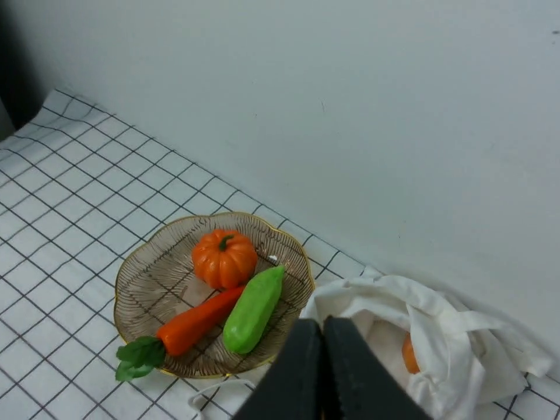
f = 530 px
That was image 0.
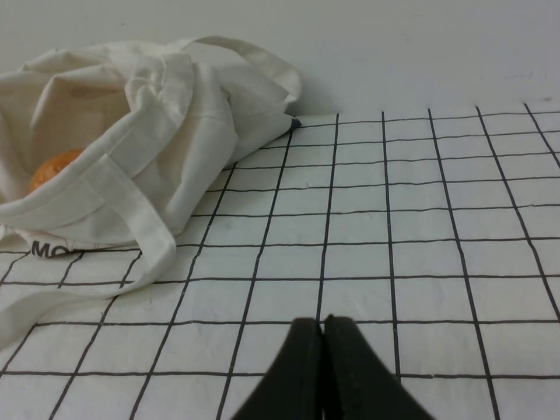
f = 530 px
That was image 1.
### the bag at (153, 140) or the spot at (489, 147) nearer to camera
The bag at (153, 140) is nearer.

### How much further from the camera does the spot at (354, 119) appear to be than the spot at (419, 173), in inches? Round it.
4 inches more distance.

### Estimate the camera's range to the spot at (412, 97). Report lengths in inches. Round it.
Around 22 inches.

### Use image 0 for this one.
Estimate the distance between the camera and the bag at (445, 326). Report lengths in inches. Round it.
That's 22 inches.

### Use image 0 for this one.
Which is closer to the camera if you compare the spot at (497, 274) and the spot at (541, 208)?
The closer one is the spot at (541, 208).

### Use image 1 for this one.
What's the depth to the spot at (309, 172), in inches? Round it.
19 inches, roughly.

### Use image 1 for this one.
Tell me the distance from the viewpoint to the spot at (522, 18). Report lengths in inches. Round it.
I'd estimate 20 inches.

